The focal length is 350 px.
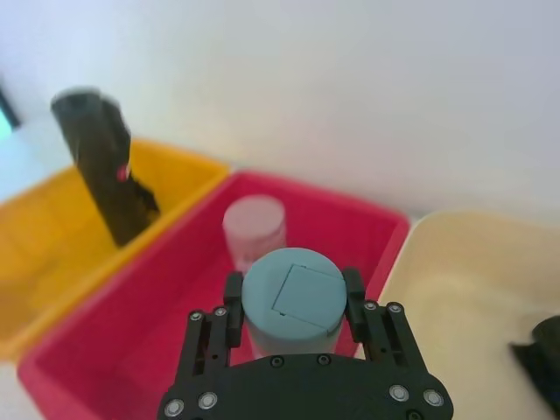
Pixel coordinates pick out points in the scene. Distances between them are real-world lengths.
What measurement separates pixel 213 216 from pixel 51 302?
0.177 m

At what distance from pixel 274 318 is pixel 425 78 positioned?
10.21 inches

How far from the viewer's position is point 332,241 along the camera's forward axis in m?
0.327

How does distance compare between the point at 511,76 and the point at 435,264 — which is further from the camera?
the point at 435,264

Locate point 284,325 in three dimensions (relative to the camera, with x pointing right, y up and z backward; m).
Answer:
(0.001, -0.048, -0.141)

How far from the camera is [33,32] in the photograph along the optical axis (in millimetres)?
551

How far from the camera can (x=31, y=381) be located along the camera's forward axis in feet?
0.652

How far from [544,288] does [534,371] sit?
2.65 inches

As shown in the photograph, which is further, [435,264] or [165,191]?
[165,191]

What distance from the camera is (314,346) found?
0.141 meters

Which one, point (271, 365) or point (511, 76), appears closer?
point (271, 365)

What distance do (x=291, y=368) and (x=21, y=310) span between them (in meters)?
0.332

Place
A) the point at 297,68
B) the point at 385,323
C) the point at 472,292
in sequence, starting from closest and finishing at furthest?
the point at 385,323 → the point at 472,292 → the point at 297,68

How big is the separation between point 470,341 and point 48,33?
694 mm

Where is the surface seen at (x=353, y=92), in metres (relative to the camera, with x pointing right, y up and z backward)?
(0.072, 0.118, -0.344)

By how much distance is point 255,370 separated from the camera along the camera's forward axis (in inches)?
4.20

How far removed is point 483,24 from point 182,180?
319 millimetres

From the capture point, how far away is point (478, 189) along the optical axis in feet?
1.098

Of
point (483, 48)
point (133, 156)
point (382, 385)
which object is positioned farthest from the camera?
point (133, 156)

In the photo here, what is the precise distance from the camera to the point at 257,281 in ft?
0.503

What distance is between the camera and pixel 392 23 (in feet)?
0.940

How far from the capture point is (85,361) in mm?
245

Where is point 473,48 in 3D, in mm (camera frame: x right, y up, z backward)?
(150, 126, -266)
